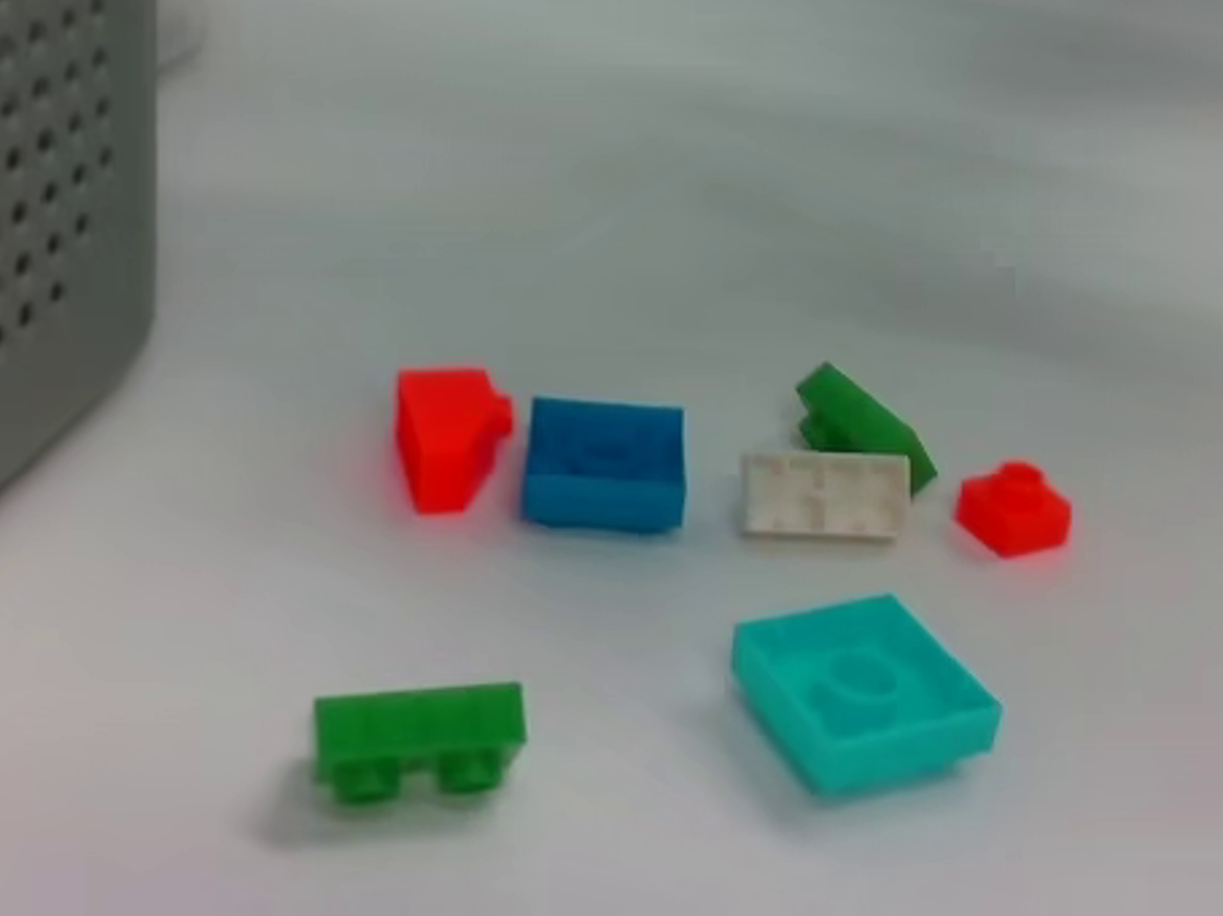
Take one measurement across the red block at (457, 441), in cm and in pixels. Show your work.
Real size ≈ 2.0 cm
Edges: (400, 441), (497, 441)
Apparent size = 497 - 400 = 97 px
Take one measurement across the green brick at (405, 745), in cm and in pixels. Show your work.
Real size ≈ 3.1 cm
Edges: (317, 752), (524, 737)
Apparent size = sqrt((524 - 317)^2 + (752 - 737)^2) = 208 px
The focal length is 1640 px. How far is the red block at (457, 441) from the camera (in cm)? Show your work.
Depth = focal length * real size / apparent size = 1640 * 2.0 / 97 = 33.8 cm
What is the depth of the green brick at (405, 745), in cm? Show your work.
Depth = focal length * real size / apparent size = 1640 * 3.1 / 208 = 24.4 cm
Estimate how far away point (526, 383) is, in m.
0.37
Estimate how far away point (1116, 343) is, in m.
0.41
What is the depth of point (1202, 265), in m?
0.46
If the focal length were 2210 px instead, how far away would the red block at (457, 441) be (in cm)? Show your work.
Depth = focal length * real size / apparent size = 2210 * 2.0 / 97 = 45.6 cm
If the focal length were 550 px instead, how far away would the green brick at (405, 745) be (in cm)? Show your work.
Depth = focal length * real size / apparent size = 550 * 3.1 / 208 = 8.2 cm
